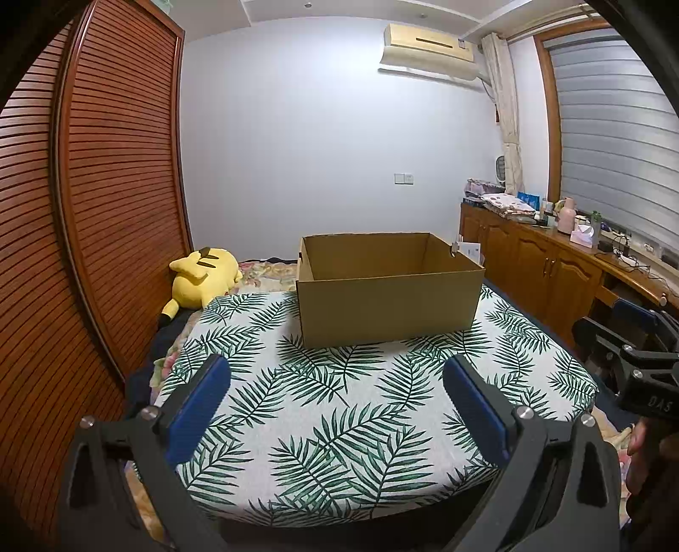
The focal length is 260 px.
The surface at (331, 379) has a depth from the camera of 351 mm.
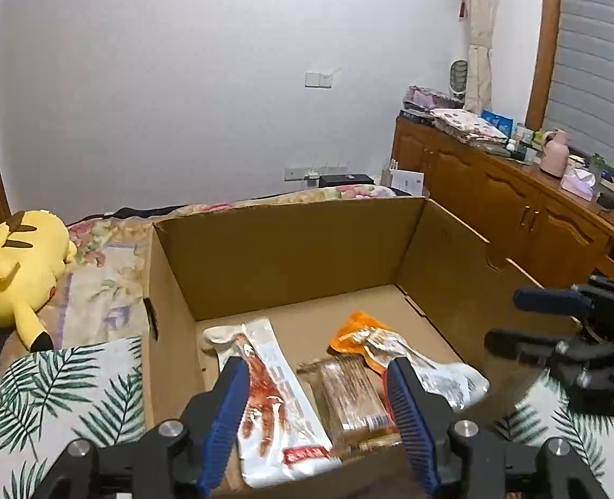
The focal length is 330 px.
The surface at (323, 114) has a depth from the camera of 1929 mm.
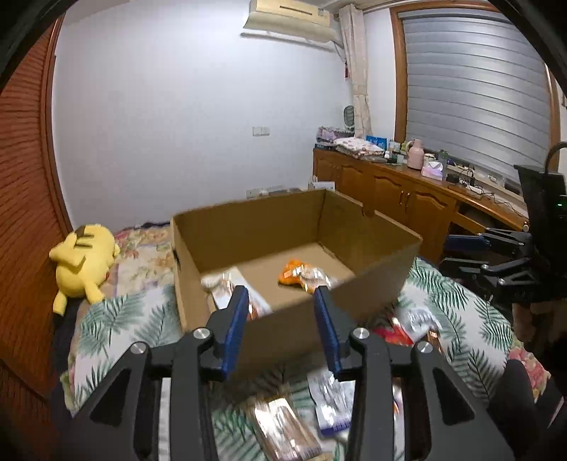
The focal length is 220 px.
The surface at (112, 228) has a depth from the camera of 1565 mm.
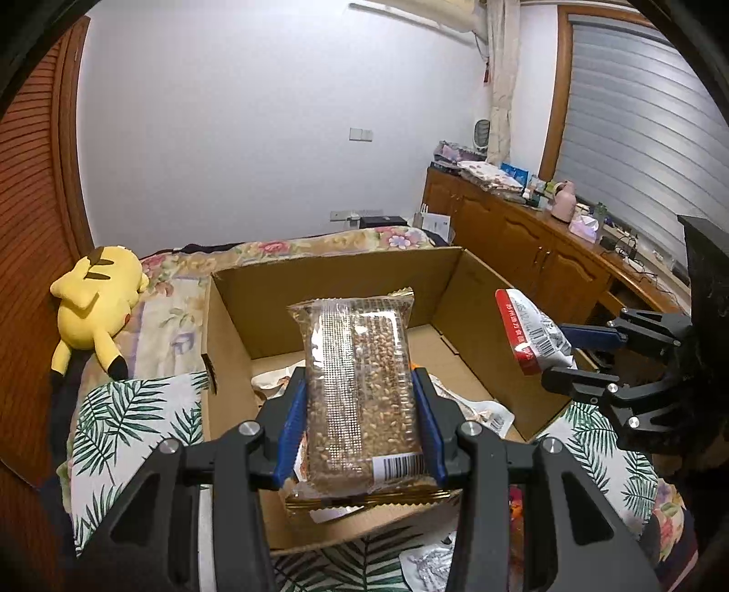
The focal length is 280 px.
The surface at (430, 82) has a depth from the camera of 1552 mm.
